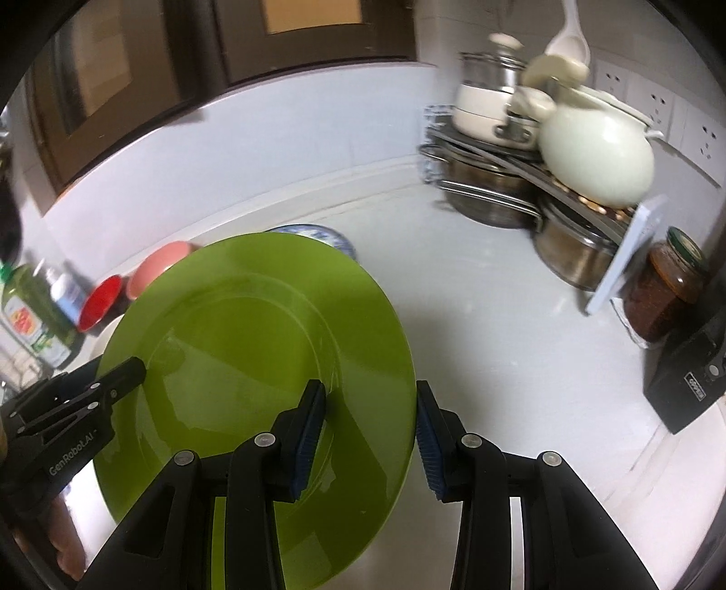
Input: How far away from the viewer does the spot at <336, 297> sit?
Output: 132mm or so.
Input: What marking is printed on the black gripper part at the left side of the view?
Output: The text GenRobot.AI in white
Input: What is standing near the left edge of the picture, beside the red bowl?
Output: A green bottle with a label
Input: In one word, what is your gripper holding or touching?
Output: Plate
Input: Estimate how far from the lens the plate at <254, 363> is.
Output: I'd estimate 142mm.
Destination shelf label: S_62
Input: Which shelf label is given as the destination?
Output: The destination shelf label is S_62.
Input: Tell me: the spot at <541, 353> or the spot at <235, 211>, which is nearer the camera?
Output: The nearer one is the spot at <541, 353>.
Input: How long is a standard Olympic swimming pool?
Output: 50 metres
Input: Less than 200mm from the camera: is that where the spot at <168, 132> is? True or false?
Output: false
